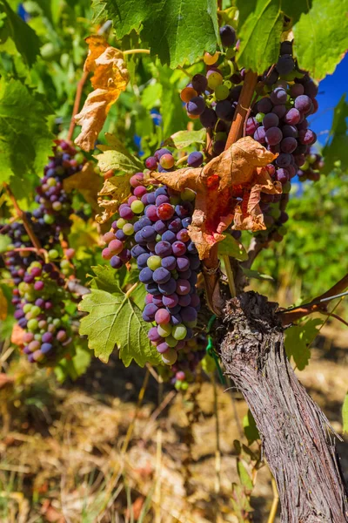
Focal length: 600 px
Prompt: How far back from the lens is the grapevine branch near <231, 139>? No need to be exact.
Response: Approximately 52 cm.

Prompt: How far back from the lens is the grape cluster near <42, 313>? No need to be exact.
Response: Approximately 78 cm.

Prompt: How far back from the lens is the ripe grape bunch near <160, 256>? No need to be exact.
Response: Approximately 52 cm.

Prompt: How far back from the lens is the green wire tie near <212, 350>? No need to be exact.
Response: Approximately 63 cm.

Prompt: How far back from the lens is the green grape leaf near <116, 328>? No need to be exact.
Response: Approximately 59 cm.

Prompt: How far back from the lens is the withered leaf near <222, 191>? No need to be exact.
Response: Approximately 52 cm.

